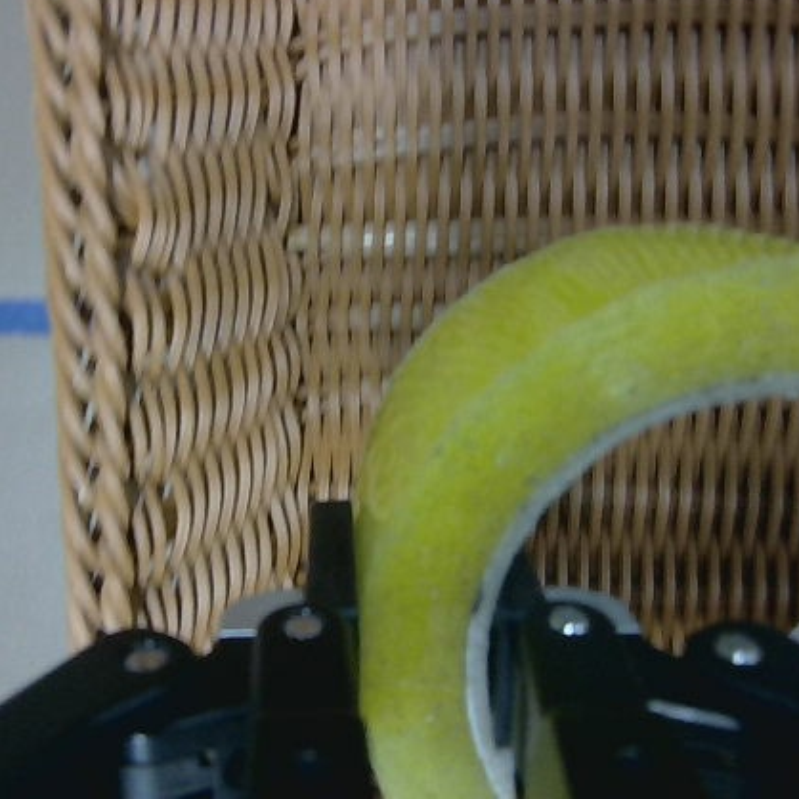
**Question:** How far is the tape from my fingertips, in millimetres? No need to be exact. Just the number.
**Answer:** 65

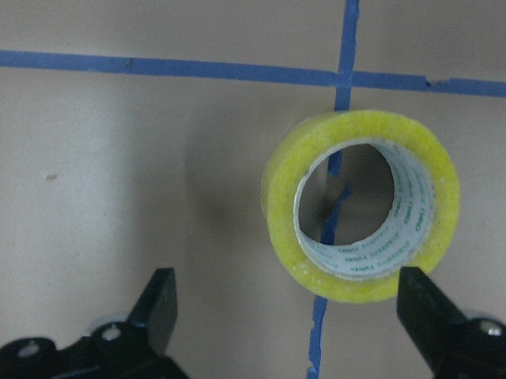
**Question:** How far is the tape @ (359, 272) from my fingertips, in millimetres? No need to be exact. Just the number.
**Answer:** 83

